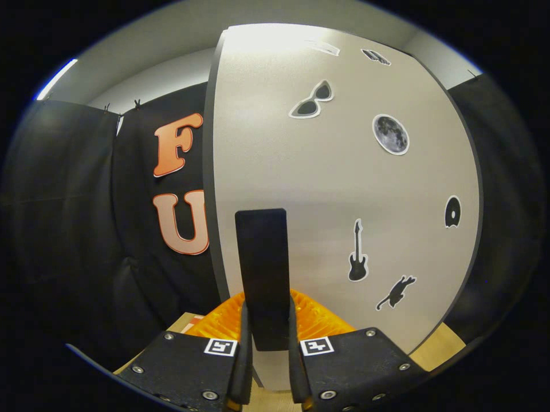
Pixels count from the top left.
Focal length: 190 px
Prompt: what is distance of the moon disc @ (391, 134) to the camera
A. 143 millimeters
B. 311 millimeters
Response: A

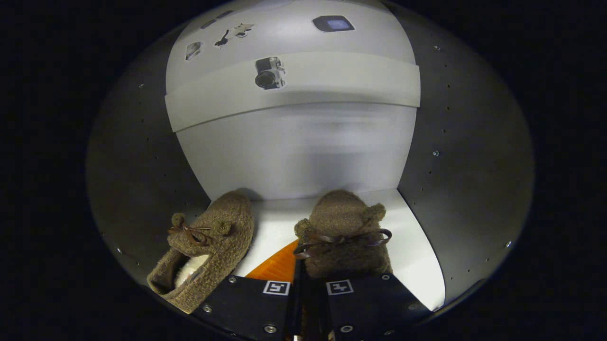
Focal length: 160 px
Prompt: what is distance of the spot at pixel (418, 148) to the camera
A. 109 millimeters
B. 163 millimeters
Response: B

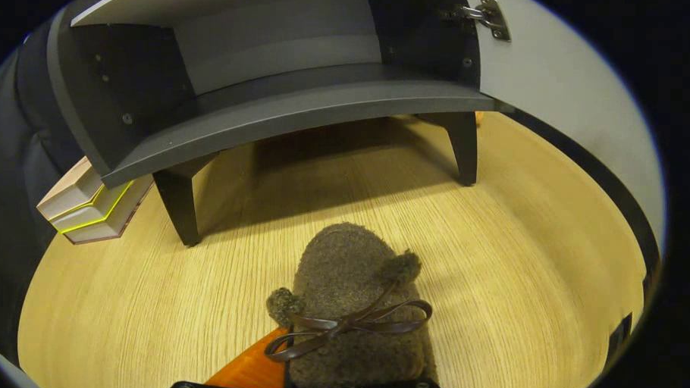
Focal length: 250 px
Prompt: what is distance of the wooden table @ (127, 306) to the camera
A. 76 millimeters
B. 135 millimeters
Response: B

